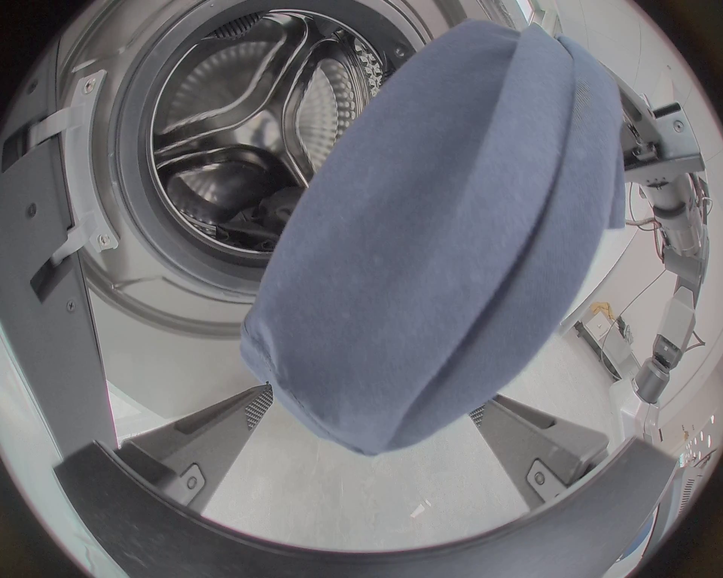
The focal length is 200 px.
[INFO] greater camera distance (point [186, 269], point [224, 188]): point [224, 188]
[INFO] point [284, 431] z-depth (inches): 13.5
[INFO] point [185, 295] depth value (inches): 6.1
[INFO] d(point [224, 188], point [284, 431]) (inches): 20.9
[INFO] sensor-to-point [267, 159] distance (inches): 13.3
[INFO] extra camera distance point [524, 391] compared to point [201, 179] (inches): 14.1
